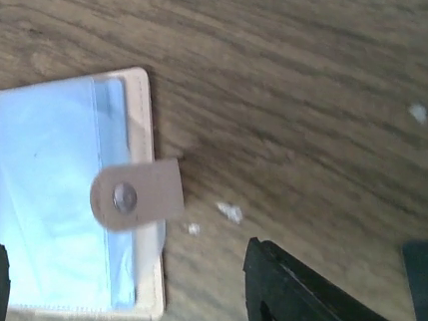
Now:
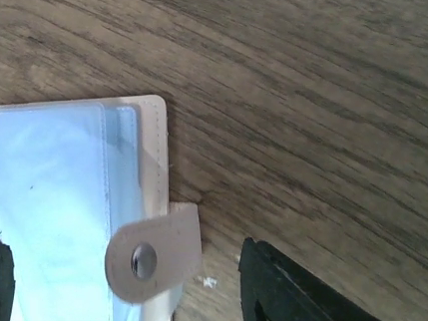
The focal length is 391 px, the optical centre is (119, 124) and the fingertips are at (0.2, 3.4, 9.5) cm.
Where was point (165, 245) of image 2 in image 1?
[145, 185]
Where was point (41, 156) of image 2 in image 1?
[43, 129]
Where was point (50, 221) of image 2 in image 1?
[52, 184]
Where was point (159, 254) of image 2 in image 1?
[138, 192]
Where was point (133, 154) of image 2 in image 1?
[121, 120]
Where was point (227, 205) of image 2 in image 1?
[206, 159]
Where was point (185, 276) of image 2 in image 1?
[166, 215]
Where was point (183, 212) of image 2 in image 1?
[164, 164]
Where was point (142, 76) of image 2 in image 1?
[127, 53]
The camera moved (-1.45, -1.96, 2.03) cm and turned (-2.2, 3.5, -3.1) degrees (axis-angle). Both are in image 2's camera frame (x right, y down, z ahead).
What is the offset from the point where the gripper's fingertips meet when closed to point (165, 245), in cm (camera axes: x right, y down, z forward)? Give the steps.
Match in image 1: (145, 185)
Lens distortion: small
Corrected for the turn = (145, 185) rotated by (2.2, -3.5, 3.1) degrees = (118, 170)
Disparity in y = 170 - 245 = -75 px
Pixels from centre = 170 - 124 = 46 px
Depth = (focal length · move down - pixels from centre · move ahead) / disparity = (391 · (-1.96) - 46 · 2.03) / (-75) = (-766.36 - 93.38) / (-75) = -859.74 / (-75) = 11.5 cm
Right of the camera = (x - centre x) · depth / focal length = (165 - 119) · 11.5 / 391 = 1.4 cm
Down from the camera = (y - centre y) · depth / focal length = (245 - 124) · 11.5 / 391 = 3.6 cm
From the fingertips = (right, down, depth) - fingertips = (1.4, 3.6, 11.5) - (0.2, 3.4, 9.5) = (1.2, 0.2, 2.0) cm
Between the fingers? no
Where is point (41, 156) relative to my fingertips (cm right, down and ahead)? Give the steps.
Match in image 1: (43, 129)
Lens distortion: small
Corrected for the turn = (43, 129) rotated by (2.2, -3.5, 3.1) degrees = (18, 109)
Disparity in y = 109 - 156 = -47 px
Pixels from centre = 109 - 124 = -15 px
Depth = (focal length · move down - pixels from centre · move ahead) / disparity = (391 · (-1.96) - (-15) · 2.03) / (-47) = (-766.36 - (-30.45)) / (-47) = -735.91 / (-47) = 15.7 cm
Right of the camera = (x - centre x) · depth / focal length = (41 - 119) · 15.7 / 391 = -3.1 cm
Down from the camera = (y - centre y) · depth / focal length = (156 - 124) · 15.7 / 391 = 1.3 cm
From the fingertips = (right, down, depth) - fingertips = (-3.1, 1.3, 15.7) - (0.2, 3.4, 9.5) = (-3.3, -2.1, 6.2) cm
Between the fingers? no
